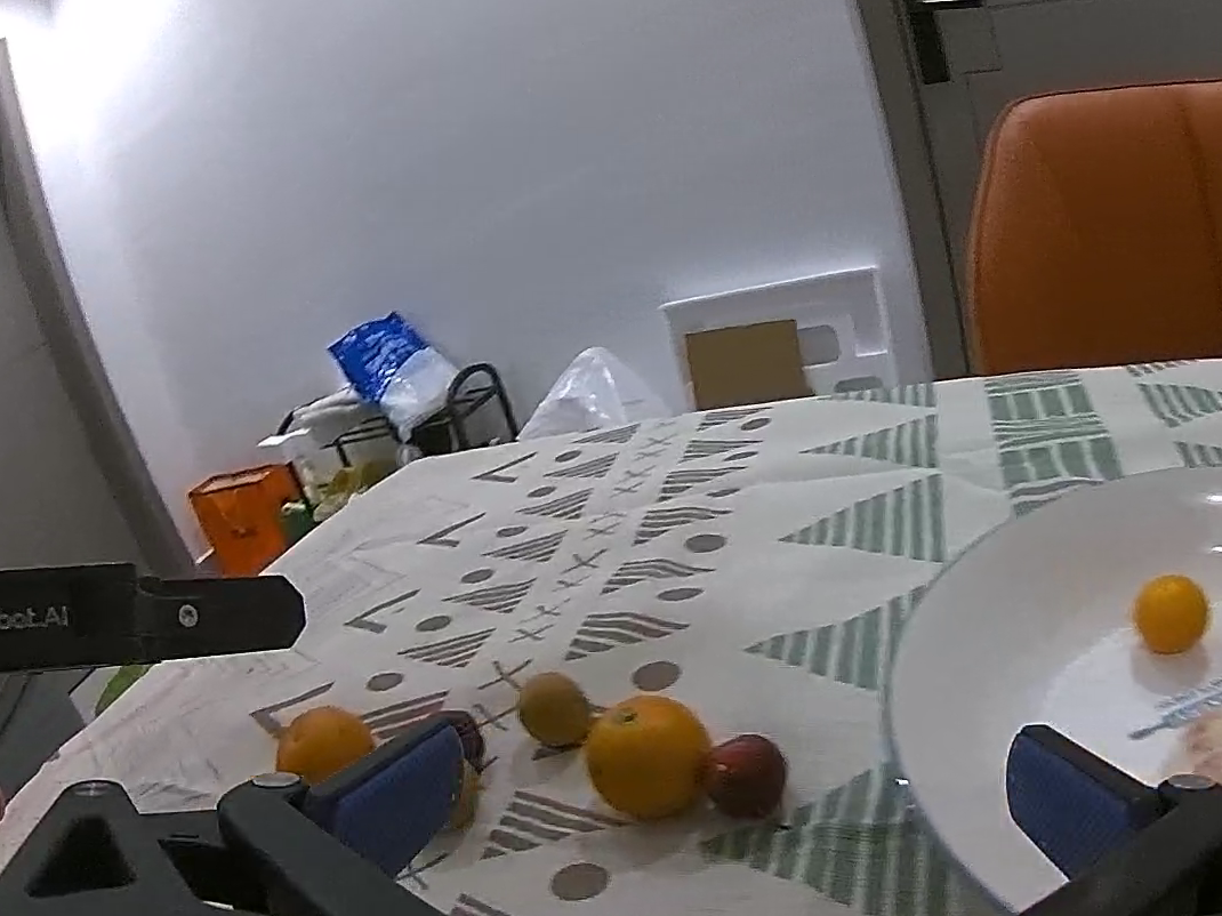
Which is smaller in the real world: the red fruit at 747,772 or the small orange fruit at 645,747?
the red fruit
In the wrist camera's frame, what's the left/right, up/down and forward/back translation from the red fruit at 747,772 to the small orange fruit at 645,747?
3 cm to the left, then 0 cm up, then 1 cm forward
